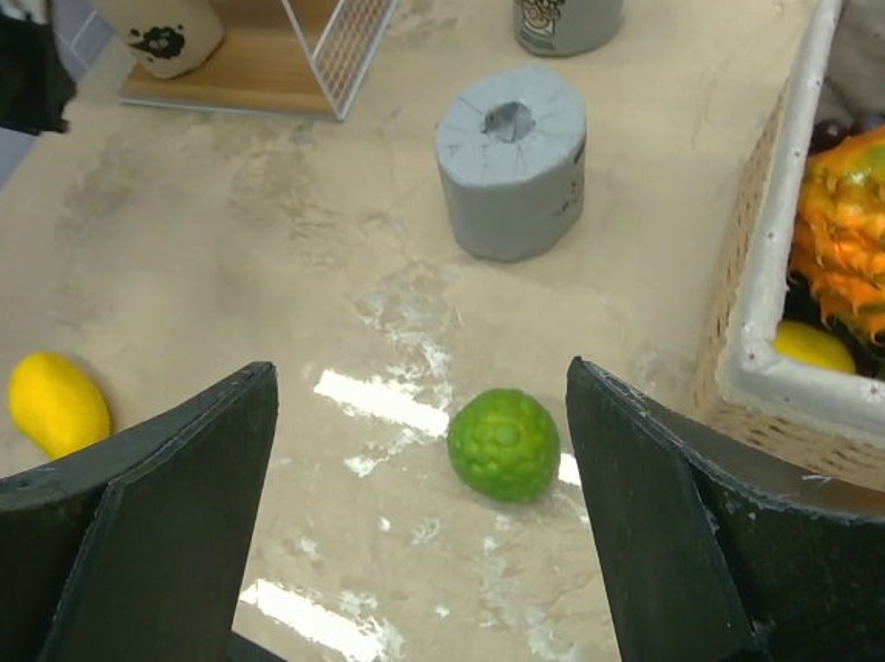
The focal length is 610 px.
### One statement says the woven wicker basket at (833, 423) is right of the image centre; another says it is left. Which should be rejected, the first or the second?
The second.

### Imagine wiping the image blank with a sideways stroke beginning at the right border. Does the woven wicker basket at (833, 423) vanish ahead of the centre point?
Yes.

